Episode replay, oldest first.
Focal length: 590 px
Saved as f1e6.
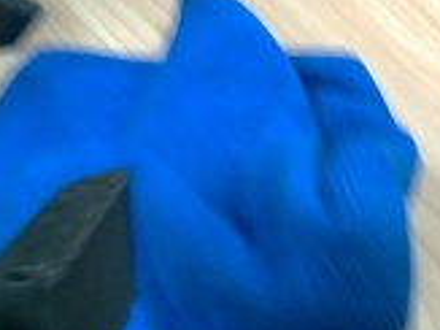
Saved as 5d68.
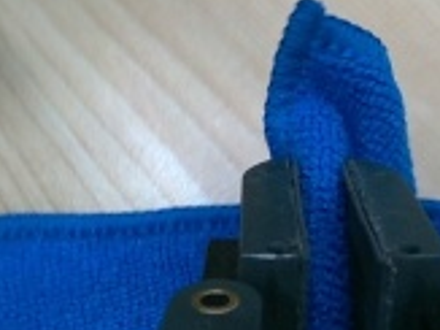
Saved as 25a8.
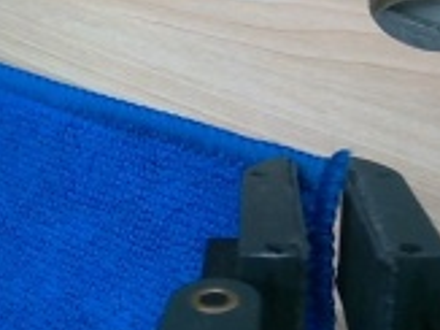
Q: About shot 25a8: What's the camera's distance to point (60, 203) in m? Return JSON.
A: {"result_m": 0.159}
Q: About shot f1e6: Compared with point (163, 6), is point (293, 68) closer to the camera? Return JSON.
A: {"result": true}
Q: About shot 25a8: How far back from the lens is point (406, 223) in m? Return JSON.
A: {"result_m": 0.080}
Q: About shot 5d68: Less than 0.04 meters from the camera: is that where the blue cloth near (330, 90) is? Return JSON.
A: {"result": false}
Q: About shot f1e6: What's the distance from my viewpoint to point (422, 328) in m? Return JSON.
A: {"result_m": 0.183}
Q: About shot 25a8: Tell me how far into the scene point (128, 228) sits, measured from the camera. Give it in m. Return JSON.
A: {"result_m": 0.146}
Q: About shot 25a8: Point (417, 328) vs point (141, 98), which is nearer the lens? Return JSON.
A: {"result": "point (417, 328)"}
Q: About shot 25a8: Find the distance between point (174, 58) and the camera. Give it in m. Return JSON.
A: {"result_m": 0.197}
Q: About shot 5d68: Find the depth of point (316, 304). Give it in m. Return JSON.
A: {"result_m": 0.086}
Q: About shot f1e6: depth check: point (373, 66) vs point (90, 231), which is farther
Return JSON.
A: {"result": "point (373, 66)"}
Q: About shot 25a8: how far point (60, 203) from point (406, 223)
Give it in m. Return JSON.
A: {"result_m": 0.104}
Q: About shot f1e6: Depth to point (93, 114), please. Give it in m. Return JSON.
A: {"result_m": 0.231}
